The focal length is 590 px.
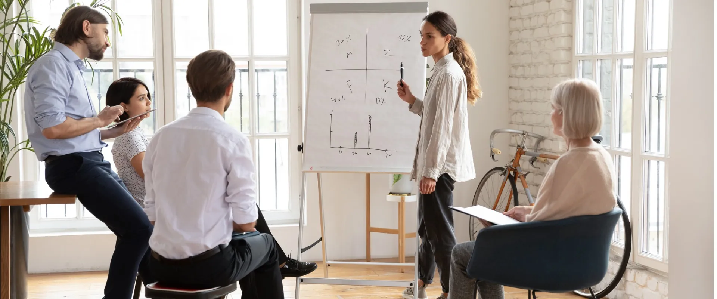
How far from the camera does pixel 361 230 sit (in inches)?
166

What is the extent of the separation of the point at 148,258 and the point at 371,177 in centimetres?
194

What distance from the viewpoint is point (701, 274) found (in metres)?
2.39

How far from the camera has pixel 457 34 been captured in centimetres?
414

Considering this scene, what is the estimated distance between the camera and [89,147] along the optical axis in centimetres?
247

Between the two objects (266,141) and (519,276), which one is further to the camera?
(266,141)

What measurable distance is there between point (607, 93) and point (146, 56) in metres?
2.93

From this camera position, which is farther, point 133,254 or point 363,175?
point 363,175

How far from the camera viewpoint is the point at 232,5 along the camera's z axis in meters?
4.04

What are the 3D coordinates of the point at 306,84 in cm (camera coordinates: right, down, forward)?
(-36, -45, 406)

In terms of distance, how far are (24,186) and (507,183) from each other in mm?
2949

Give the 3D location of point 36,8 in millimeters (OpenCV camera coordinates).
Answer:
(-2097, -917, 3859)

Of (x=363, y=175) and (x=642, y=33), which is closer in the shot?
(x=642, y=33)

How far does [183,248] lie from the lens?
1788 millimetres

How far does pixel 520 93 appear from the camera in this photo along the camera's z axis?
412 cm

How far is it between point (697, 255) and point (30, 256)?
3795 millimetres

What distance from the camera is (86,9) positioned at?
2490 millimetres

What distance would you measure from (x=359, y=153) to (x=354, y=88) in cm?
36

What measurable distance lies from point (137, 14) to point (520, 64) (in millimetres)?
2619

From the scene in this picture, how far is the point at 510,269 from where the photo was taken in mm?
2020

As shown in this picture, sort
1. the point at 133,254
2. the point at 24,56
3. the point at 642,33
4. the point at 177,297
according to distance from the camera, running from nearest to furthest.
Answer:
the point at 177,297 → the point at 133,254 → the point at 642,33 → the point at 24,56

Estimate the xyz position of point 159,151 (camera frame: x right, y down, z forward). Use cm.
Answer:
(-60, 1, 180)

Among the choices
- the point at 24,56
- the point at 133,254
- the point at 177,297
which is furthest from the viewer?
the point at 24,56
